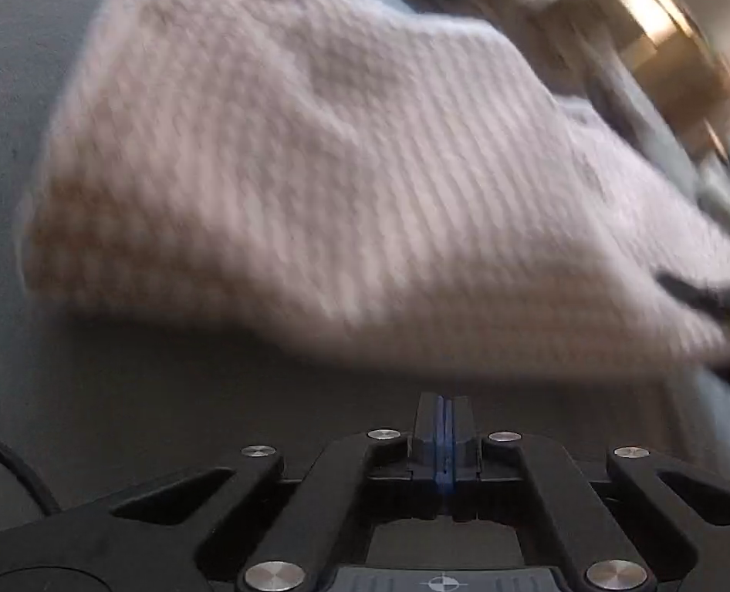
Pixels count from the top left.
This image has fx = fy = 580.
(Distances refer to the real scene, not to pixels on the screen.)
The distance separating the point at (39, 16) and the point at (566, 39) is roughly 0.535 metres.
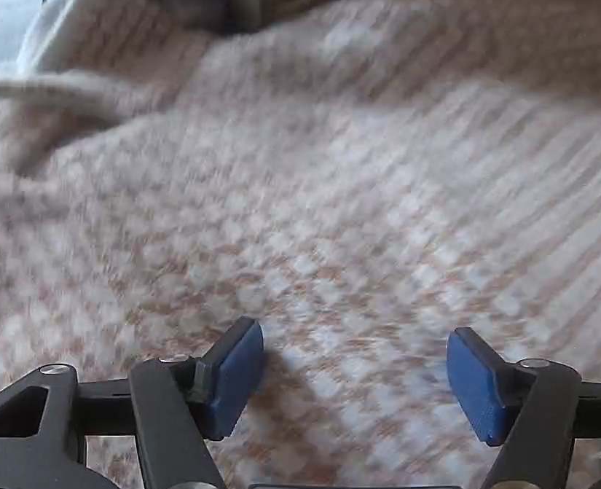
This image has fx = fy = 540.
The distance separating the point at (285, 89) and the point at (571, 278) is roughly 0.169 metres.
